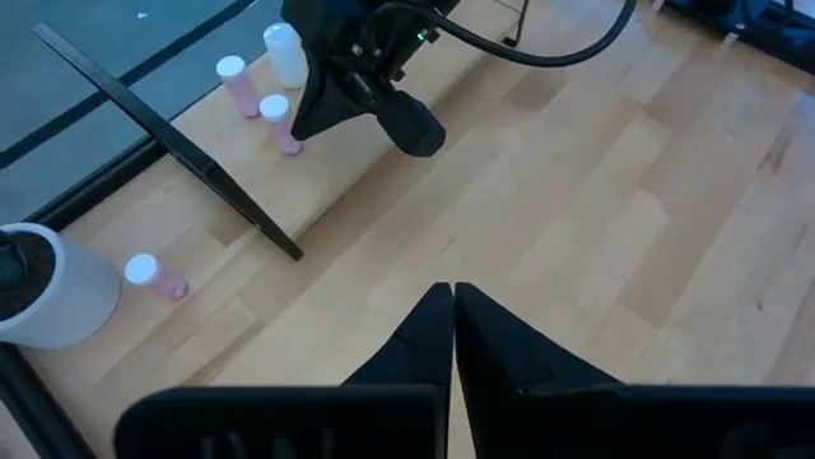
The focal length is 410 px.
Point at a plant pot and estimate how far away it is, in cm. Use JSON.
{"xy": [71, 307], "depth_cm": 35.3}
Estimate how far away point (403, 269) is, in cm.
41.8
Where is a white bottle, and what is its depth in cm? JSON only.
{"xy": [287, 56], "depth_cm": 42.4}
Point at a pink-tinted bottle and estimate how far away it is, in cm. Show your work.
Pixel: (231, 68)
Edge pixels: (225, 56), (255, 116)
Span in the image = sqrt((255 - 225)^2 + (116 - 56)^2) = 67 px
True span: about 6.4 cm
Depth = focal length * true span / span in the image = 410 * 6.4 / 67 = 39.2 cm
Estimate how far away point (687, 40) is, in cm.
56.2
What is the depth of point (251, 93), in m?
0.420
